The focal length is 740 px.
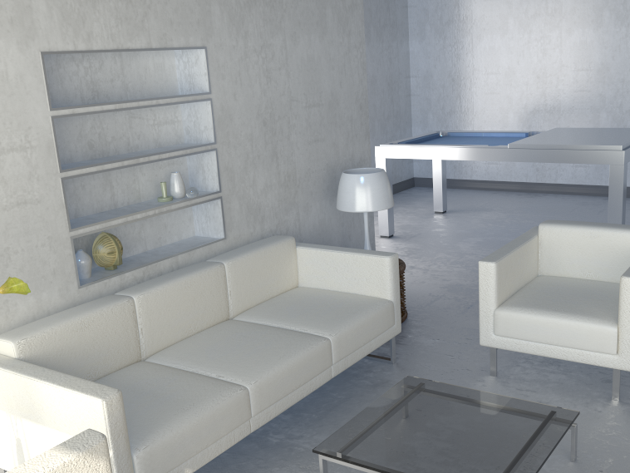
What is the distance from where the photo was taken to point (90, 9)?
3161 millimetres

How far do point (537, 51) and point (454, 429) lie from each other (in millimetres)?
5964

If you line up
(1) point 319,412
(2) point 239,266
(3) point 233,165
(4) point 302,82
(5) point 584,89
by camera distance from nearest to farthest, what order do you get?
(1) point 319,412
(2) point 239,266
(3) point 233,165
(4) point 302,82
(5) point 584,89

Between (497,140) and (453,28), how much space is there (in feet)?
7.62

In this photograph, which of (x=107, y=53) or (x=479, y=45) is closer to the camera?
(x=107, y=53)

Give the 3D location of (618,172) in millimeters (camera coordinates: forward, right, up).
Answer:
(5251, 2197, 463)

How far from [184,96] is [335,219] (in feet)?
4.89

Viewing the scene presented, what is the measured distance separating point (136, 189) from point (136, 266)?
423 millimetres

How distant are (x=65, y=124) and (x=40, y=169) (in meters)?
0.40

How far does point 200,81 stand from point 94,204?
2.72 ft

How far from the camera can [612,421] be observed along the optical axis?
310 cm

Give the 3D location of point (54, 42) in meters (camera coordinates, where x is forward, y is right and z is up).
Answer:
(3.04, -1.05, 0.78)

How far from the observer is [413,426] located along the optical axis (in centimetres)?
281

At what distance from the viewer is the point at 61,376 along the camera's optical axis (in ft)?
8.33

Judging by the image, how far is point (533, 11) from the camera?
770cm

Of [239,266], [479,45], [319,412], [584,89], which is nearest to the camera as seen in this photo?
[319,412]

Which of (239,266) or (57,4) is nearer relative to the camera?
(57,4)

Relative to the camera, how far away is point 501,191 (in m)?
8.33

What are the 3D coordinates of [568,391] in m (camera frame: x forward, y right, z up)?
(3.41, 1.20, -0.73)

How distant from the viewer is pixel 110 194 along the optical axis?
3.58m

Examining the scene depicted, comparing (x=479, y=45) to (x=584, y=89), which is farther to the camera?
(x=479, y=45)

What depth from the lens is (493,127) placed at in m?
8.25

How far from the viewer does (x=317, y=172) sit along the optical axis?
4.56m
